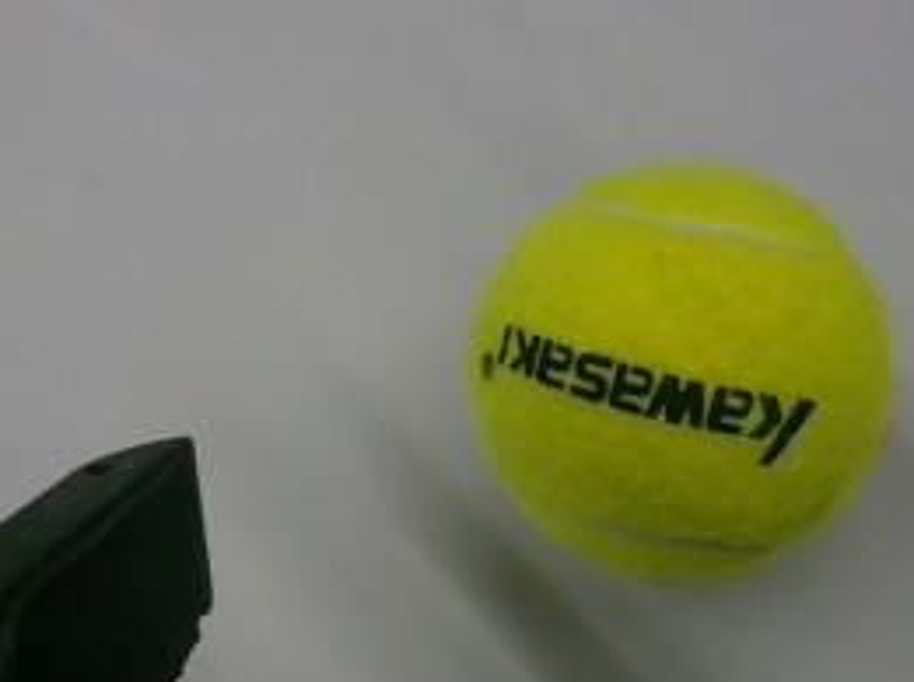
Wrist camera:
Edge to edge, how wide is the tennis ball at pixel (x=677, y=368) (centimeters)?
About 5.8 centimetres.
